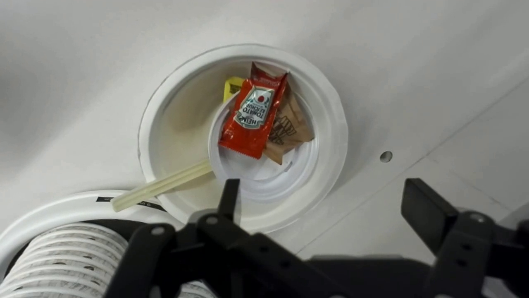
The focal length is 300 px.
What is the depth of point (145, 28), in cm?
22.3
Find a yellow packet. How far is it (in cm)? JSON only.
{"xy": [232, 86], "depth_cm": 22.9}
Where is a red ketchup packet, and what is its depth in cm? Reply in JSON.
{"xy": [248, 134], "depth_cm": 21.7}
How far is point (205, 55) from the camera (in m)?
0.188
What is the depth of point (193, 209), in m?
0.237
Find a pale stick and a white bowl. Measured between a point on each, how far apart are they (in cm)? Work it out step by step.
Pale stick: at (173, 179), depth ≈ 21.8 cm
White bowl: at (333, 137), depth ≈ 23.4 cm
Difference across the image ≈ 12.2 cm
Depth difference = 23.4 − 21.8 = 1.6 cm
Total distance = √(difference across the image² + depth difference²) = √(12.2² + 1.6²) = 12.3 cm
